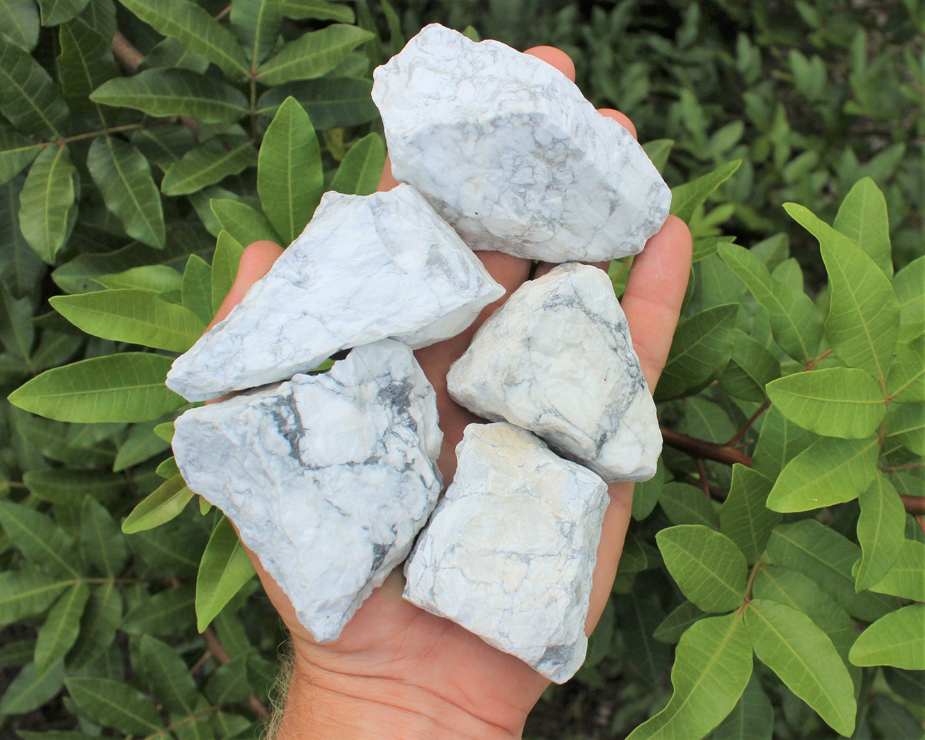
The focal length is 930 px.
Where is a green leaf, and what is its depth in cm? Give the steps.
Position in the image: (102, 390)
Edge pixels: (9, 397), (180, 397)
Apparent size = 180 - 9 = 171 px
True size ≈ 4.8 cm
Distance from the camera = focal length * true size / apparent size = 930 * 4.8 / 171 = 26.1 cm
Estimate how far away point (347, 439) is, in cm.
26.5
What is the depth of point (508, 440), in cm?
28.5
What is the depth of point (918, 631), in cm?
24.5
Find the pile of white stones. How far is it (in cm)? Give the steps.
Position in the image: (422, 293)
Edge pixels: (334, 635), (528, 57)
Apparent size = sqrt((528 - 334)^2 + (635 - 57)^2) = 610 px
True size ≈ 18.0 cm
Distance from the camera = focal length * true size / apparent size = 930 * 18.0 / 610 = 27.4 cm
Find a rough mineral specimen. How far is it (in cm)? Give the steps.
Position in the image: (342, 293)
Edge pixels: (168, 376), (459, 241)
Apparent size = sqrt((459 - 168)^2 + (376 - 241)^2) = 321 px
True size ≈ 9.4 cm
Distance from the camera = focal length * true size / apparent size = 930 * 9.4 / 321 = 27.2 cm
